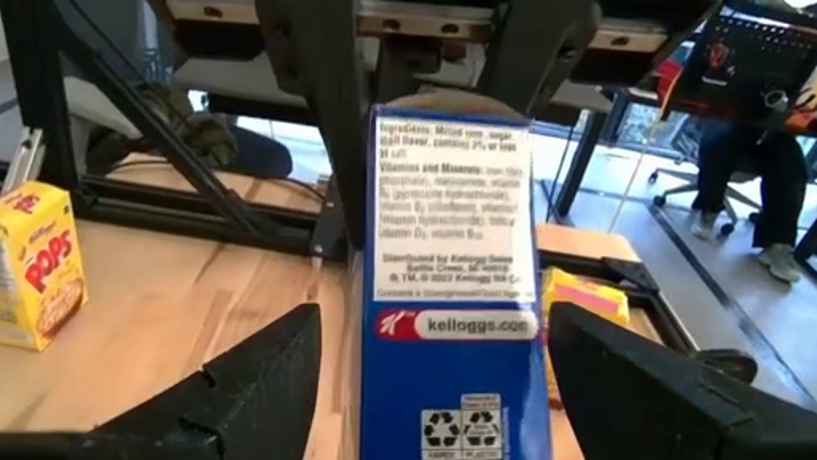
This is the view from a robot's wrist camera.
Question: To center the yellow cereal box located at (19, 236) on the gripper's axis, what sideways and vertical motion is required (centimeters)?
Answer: left 29.6cm, down 8.2cm

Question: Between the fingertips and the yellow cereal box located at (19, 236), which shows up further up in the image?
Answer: the yellow cereal box located at (19, 236)

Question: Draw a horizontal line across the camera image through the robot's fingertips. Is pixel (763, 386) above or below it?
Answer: below

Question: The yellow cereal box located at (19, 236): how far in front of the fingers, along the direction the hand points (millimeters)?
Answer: 269mm

